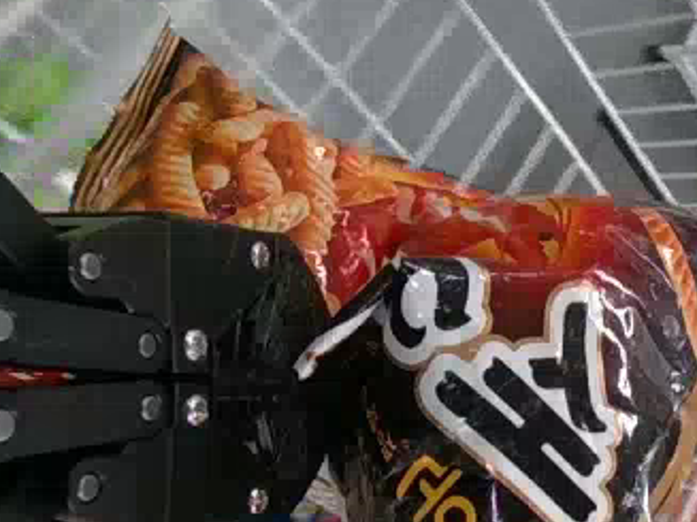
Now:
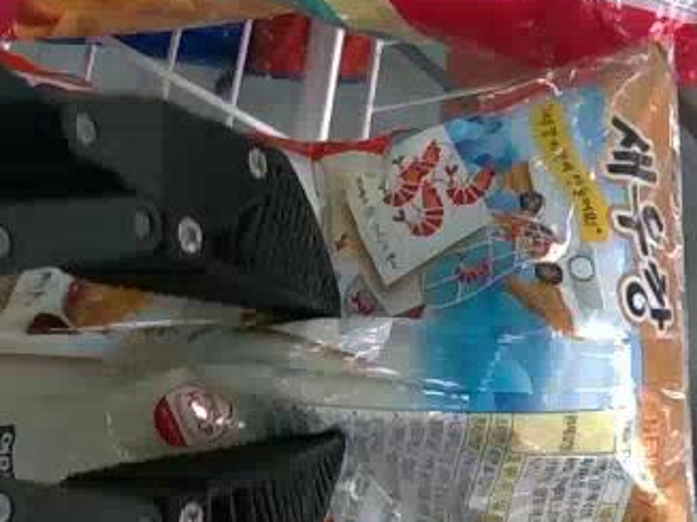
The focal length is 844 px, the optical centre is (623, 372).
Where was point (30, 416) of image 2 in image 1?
out of view
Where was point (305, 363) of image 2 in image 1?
out of view
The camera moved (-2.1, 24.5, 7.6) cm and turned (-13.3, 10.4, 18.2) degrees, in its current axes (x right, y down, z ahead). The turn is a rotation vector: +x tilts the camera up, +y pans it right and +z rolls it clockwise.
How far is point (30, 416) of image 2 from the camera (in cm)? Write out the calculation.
Same point in image 1: out of view, so can't triangulate
Depth ≈ 17.2 cm
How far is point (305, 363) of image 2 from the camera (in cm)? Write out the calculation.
Same point in image 1: out of view, so can't triangulate
Depth ≈ 16.6 cm
